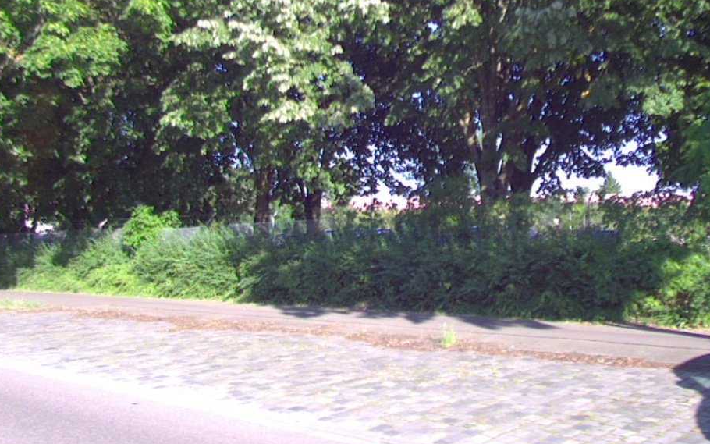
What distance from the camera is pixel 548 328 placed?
12.6 metres

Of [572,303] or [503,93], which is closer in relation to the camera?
[572,303]

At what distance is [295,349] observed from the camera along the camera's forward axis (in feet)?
39.2

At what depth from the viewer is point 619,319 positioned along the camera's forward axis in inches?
488

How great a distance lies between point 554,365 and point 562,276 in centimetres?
359

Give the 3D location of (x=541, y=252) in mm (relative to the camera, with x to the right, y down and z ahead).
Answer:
(3159, 504, 13087)

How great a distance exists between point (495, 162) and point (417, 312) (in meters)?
4.64

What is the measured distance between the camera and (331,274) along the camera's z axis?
16.4 m

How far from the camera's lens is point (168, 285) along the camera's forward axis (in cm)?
2095

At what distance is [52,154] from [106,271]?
28.9 feet

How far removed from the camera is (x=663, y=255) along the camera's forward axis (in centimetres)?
1235

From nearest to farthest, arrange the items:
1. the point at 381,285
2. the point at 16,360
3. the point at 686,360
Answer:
the point at 686,360 → the point at 16,360 → the point at 381,285

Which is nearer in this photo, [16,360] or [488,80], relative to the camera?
[16,360]

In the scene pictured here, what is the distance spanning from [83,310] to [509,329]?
38.7 ft

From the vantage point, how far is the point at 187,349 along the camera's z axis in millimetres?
12439

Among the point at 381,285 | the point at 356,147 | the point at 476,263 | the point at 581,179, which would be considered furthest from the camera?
the point at 356,147

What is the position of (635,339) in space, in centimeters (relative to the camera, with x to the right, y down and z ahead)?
(397, 162, 1088)

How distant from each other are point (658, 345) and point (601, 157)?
19.7 m

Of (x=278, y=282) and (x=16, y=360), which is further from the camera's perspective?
(x=278, y=282)

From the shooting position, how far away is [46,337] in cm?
1476

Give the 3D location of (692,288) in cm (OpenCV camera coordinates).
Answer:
(515, 99, 1172)

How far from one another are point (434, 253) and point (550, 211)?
2.49m

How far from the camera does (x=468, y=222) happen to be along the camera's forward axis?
15.9m
